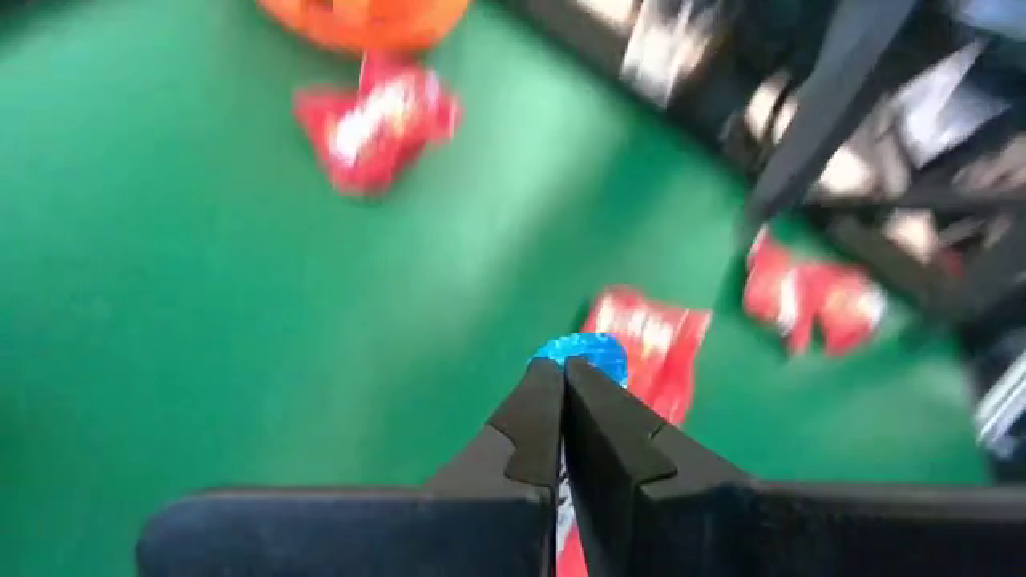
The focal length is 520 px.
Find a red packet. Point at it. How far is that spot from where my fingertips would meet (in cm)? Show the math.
Where the fingertips would meet: pixel (564, 383), depth ≈ 11.0 cm
Red packet: pixel (372, 125), depth ≈ 27.0 cm
Ahead = object depth - fingertip depth = 27.0 - 11.0 = 16.0 cm
Right of the fingertips ≈ -8.5 cm
Down from the fingertips ≈ -10.6 cm
Total distance = √(ahead² + right² + down²) = √(16.0² + (-8.5)² + (-10.6)²) = 21.0 cm
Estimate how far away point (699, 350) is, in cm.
34.6
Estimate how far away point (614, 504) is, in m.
0.07
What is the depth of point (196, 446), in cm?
19.5
